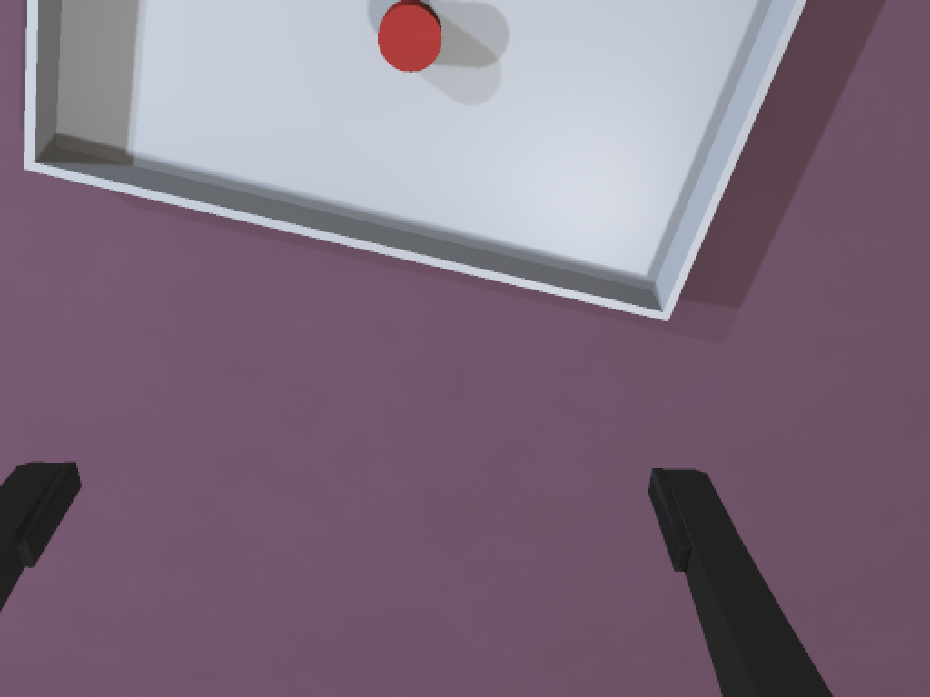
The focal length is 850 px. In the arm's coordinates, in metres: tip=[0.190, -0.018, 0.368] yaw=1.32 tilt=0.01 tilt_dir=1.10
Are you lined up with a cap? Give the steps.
Cap: pixel (409, 35)
Where the gripper would land: (414, 73)
Offset right in the image: about -0.002 m
Offset up in the image: about 0.019 m
Image right, in the arm's axes = (cos(yaw), sin(yaw)) = (cos(1.32), sin(1.32)) = (0.248, 0.969)
Image up, in the arm's axes = (-sin(yaw), cos(yaw)) = (-0.969, 0.248)
Move = offset right * image right + offset up * image up = -0.002 * (0.248, 0.969) + 0.019 * (-0.969, 0.248) = (-0.019, 0.003) m
New position = tip + move = (0.190, -0.018) + (-0.019, 0.003) = (0.171, -0.015) m
Length of the move = sqrt((-0.019)^2 + 0.003^2) = 0.019 m
Lined up (within 0.02 m)? 0.019 < 0.02, so yes
